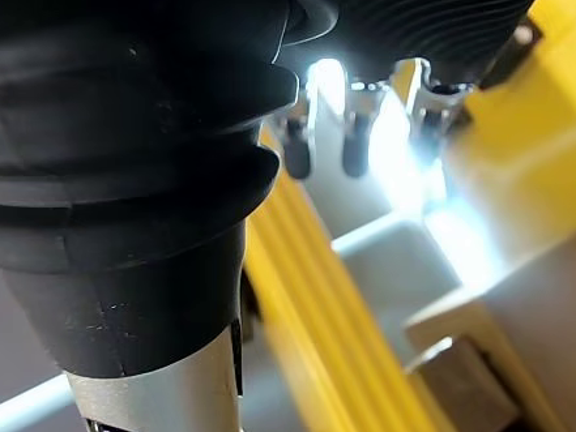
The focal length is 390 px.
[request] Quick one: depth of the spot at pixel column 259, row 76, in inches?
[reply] ~2.5 in
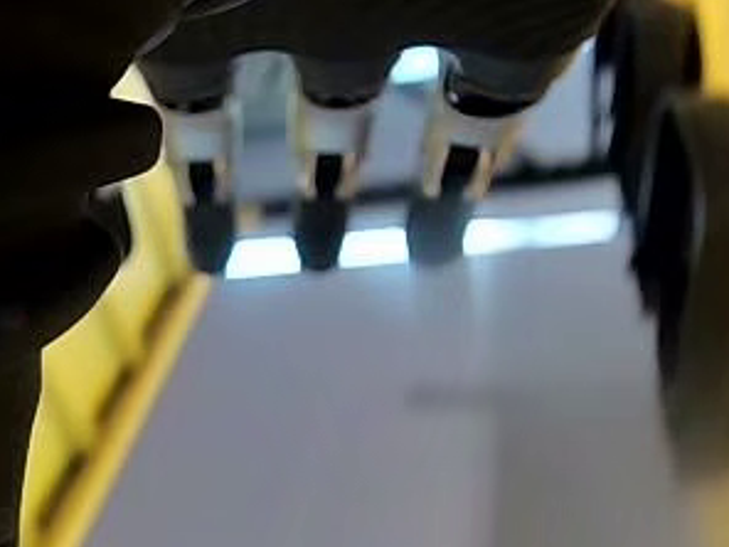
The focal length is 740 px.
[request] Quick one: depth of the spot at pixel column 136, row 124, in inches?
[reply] ~2.7 in
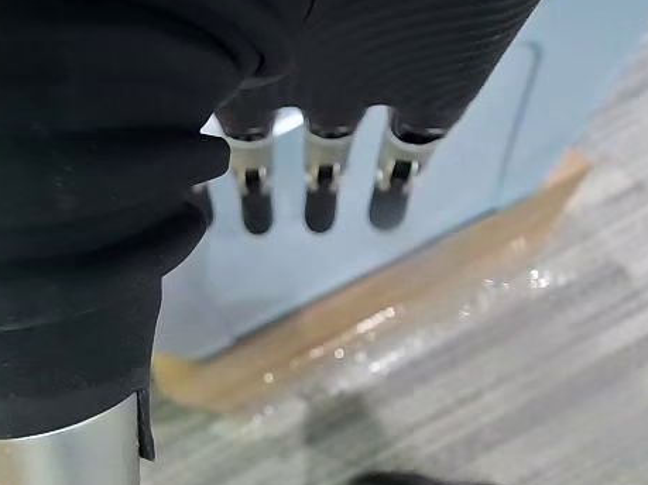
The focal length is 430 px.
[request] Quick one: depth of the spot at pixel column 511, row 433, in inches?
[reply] ~21.4 in
